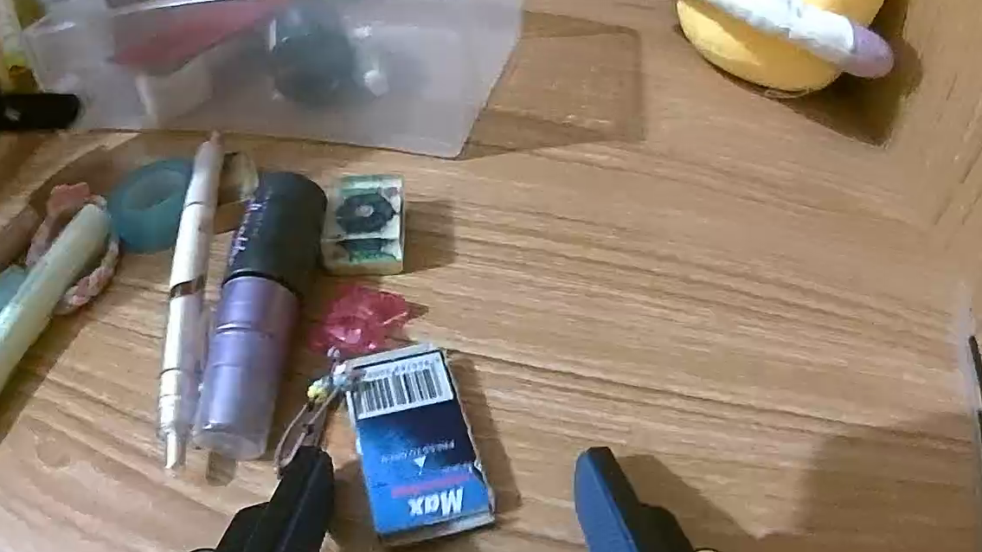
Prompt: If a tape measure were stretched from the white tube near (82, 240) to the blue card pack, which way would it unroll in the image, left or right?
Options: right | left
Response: right

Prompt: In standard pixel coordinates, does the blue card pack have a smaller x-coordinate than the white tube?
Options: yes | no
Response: no

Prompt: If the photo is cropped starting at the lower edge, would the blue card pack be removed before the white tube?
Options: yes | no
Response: yes

